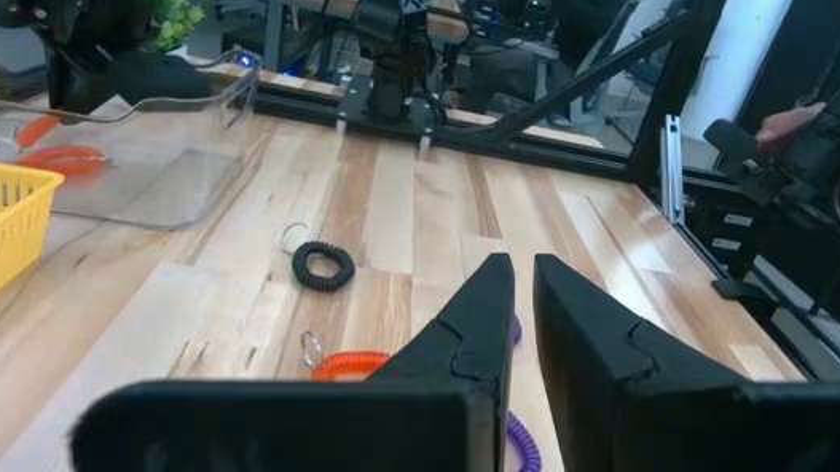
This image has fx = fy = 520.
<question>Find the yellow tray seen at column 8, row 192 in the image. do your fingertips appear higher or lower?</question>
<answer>lower</answer>
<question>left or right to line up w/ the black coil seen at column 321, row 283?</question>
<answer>left</answer>
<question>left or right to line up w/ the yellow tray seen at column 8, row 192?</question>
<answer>left</answer>
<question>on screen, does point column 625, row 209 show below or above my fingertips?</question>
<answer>above</answer>
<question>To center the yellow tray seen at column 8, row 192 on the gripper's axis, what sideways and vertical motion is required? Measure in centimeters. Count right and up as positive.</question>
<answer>(-29.7, -5.2)</answer>
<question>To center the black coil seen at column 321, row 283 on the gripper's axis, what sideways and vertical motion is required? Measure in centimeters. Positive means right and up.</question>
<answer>(-12.2, -13.0)</answer>
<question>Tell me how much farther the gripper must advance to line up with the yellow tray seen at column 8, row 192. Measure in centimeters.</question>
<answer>19.4</answer>
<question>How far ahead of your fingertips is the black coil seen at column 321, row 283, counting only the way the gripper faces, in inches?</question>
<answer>8.8</answer>
